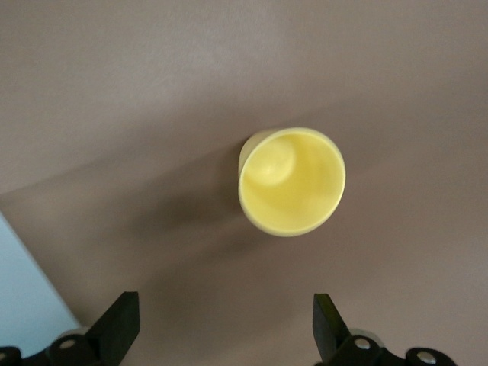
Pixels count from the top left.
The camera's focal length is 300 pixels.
Depth-wise, along the approach, the cup lies in front of the fingers by 13 centimeters.
Measured against the claw, the cup lies right.
To bring the jaws onto the cup vertically in the wrist view, the gripper should travel 7 centimeters up.
